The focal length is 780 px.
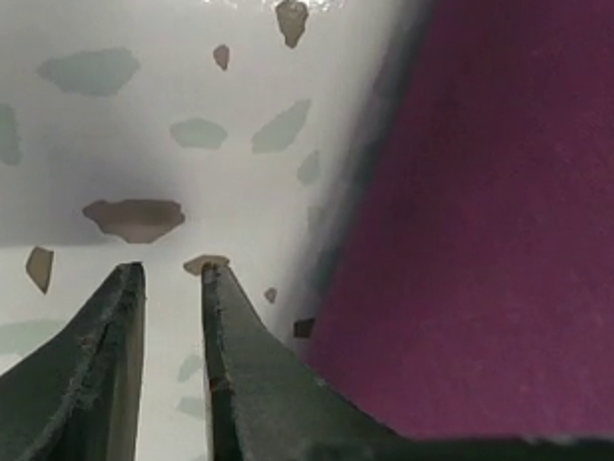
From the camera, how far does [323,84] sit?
0.15 metres

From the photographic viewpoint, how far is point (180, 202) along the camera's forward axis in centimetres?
15.7

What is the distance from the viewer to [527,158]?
16.6cm

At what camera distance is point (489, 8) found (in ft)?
0.48

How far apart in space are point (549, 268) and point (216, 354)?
0.10 metres

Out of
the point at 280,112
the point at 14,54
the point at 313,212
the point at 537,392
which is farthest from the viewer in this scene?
the point at 537,392

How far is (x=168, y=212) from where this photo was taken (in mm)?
158

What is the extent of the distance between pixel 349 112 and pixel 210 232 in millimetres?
39

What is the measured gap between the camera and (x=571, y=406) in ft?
0.64

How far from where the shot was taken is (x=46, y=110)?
0.13 metres

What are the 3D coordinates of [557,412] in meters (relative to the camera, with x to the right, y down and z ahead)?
(0.058, 0.042, 0.195)

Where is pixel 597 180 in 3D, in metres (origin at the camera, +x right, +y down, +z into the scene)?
(0.060, -0.011, 0.170)

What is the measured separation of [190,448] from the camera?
0.702ft

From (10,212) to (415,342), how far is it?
96 mm

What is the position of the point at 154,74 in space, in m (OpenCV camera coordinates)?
(-0.027, -0.028, 0.135)

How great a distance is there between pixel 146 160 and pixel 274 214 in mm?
33

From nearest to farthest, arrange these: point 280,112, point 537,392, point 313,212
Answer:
point 280,112 → point 313,212 → point 537,392

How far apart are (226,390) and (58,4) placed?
2.74 inches

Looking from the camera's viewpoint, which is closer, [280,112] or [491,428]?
[280,112]

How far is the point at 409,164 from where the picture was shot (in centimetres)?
16.1

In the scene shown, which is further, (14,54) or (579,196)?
(579,196)

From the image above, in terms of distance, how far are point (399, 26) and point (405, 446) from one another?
12.5cm
